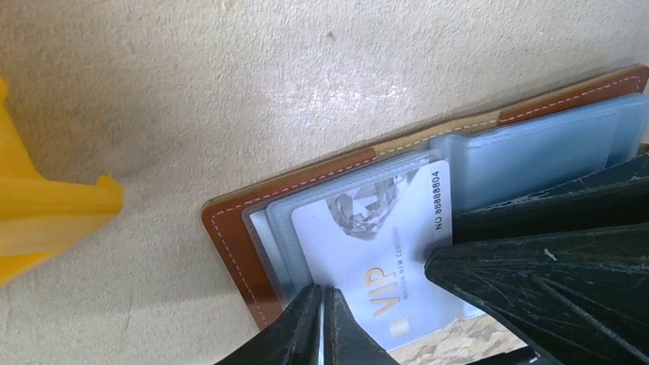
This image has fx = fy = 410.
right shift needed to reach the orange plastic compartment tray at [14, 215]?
no

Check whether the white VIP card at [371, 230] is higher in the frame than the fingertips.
yes

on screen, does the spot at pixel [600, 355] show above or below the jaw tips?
below

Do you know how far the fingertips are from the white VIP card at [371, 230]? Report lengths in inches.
1.2 inches

